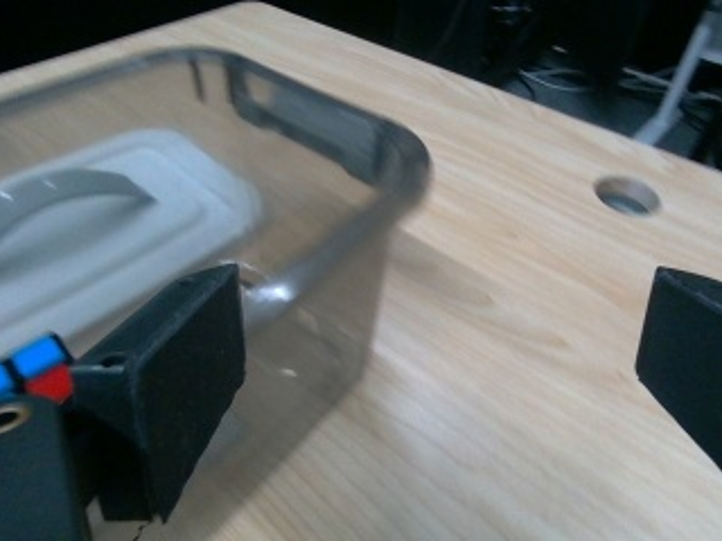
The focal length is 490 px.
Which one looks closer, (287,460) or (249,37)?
(287,460)

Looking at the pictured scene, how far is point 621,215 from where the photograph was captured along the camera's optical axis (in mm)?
352

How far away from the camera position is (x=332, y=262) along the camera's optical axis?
15.0 cm

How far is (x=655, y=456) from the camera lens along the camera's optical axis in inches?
8.91

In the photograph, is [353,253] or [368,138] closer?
[353,253]

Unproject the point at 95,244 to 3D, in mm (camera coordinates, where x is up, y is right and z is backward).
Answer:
(17, -173, -331)

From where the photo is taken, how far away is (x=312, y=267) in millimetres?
148

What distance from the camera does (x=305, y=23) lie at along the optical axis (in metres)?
0.614

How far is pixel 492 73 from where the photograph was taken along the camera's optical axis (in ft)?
5.854

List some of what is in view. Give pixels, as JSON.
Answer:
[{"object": "container wall", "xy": [353, 192]}]

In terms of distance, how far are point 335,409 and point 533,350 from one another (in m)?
0.114

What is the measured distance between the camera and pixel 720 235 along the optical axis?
335mm

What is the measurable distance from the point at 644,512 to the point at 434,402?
10.5 cm

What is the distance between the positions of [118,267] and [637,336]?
318mm

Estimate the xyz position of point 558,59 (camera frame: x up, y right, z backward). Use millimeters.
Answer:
(893, 836, -2016)

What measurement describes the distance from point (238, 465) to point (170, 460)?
175 millimetres

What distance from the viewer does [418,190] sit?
169 millimetres

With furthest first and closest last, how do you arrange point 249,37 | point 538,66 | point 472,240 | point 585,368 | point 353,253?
point 538,66 → point 249,37 → point 472,240 → point 585,368 → point 353,253
